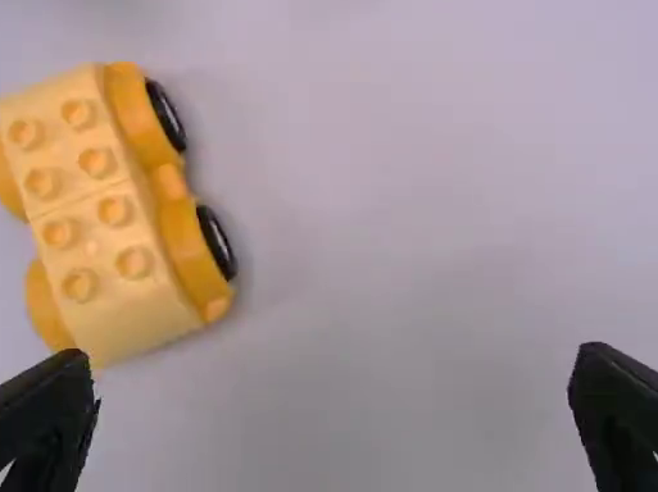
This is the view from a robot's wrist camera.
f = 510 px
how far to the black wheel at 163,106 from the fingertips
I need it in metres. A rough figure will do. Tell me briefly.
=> Measured at the fingertips, my distance to the black wheel at 163,106 is 0.11 m.
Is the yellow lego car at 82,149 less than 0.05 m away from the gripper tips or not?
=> no
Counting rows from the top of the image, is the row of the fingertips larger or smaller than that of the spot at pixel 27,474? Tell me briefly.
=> The row number is smaller for the fingertips.
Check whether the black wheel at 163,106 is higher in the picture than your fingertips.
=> Yes.
